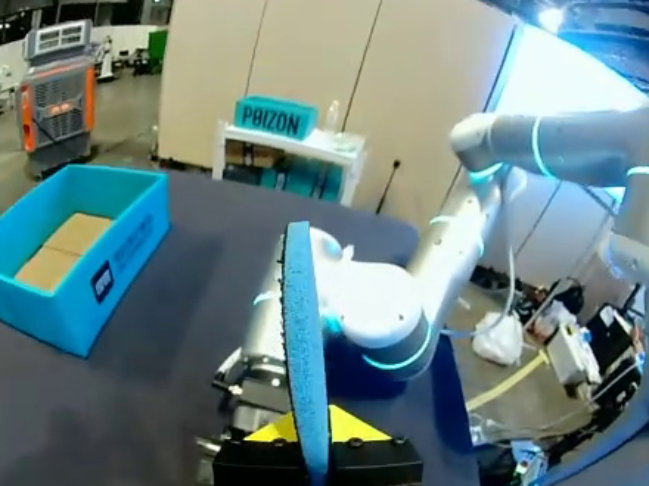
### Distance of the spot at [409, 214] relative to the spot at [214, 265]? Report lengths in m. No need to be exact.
1.8

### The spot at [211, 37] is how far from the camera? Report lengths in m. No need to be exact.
1.8

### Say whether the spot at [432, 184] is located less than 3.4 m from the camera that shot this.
yes

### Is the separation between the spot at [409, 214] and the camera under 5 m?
yes

